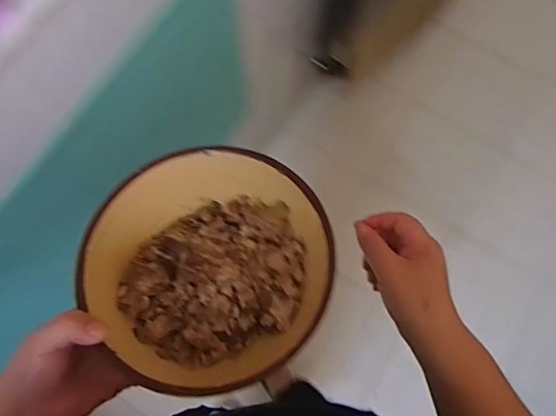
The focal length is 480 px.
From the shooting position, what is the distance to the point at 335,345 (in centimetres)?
134.1

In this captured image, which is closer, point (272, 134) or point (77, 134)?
point (77, 134)

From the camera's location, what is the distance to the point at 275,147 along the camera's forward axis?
152.0cm

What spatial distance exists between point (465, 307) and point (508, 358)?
192mm

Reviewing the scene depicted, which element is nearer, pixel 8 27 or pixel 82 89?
pixel 8 27

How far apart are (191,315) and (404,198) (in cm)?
137.4

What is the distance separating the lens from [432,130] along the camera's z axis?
1573 mm

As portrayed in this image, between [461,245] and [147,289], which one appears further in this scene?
[461,245]

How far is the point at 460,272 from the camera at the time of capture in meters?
1.583

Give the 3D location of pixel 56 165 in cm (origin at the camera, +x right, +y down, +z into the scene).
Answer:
(-25.9, -4.9, 55.9)

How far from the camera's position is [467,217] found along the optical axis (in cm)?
159.1

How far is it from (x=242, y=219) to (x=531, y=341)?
139.4cm

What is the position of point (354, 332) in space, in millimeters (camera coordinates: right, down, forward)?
(213, 346, 1329)

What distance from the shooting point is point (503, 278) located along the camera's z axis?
1.536 meters

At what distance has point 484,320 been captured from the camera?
153.7cm

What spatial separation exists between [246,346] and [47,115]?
332mm

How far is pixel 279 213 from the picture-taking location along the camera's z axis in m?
0.387

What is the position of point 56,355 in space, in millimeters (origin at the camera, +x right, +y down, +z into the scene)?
(-152, 101, 327)

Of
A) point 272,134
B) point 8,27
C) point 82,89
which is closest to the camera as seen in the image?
point 8,27

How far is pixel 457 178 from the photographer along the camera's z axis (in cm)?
159.2

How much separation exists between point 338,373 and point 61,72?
3.594 ft

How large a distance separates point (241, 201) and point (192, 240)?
55 millimetres

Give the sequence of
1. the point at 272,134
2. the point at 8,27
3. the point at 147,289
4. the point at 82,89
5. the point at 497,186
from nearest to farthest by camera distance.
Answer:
1. the point at 147,289
2. the point at 8,27
3. the point at 82,89
4. the point at 272,134
5. the point at 497,186
